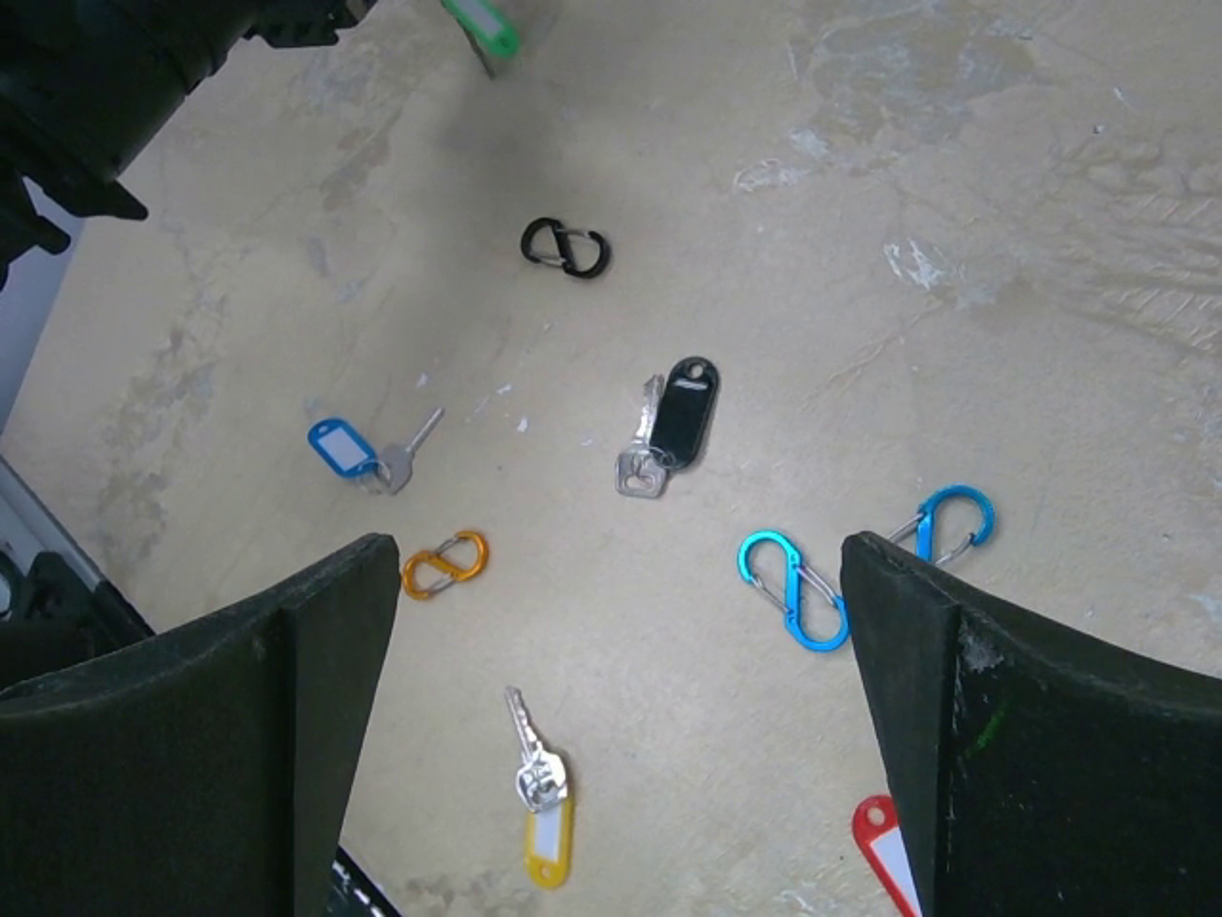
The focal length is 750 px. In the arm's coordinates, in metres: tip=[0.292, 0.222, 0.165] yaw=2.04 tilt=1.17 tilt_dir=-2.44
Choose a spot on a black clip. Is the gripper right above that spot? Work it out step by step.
Black clip: pixel (566, 262)
Spot straight below the gripper: (816, 586)
Gap right in the image ≈ -0.106 m
Gap up in the image ≈ 0.154 m
Image right, in the arm's axes = (cos(yaw), sin(yaw)) = (cos(2.04), sin(2.04)) = (-0.452, 0.892)
Image up, in the arm's axes = (-sin(yaw), cos(yaw)) = (-0.892, -0.452)
Move = gap right · image right + gap up · image up = -0.106 · (-0.452, 0.892) + 0.154 · (-0.892, -0.452) = (-0.089, -0.164) m
New position = tip + move = (0.292, 0.222) + (-0.089, -0.164) = (0.203, 0.058) m
Length of the move = √((-0.089)² + (-0.164)²) = 0.187 m
Lined up (within 0.02 m)? 0.187 ≥ 0.02, so no
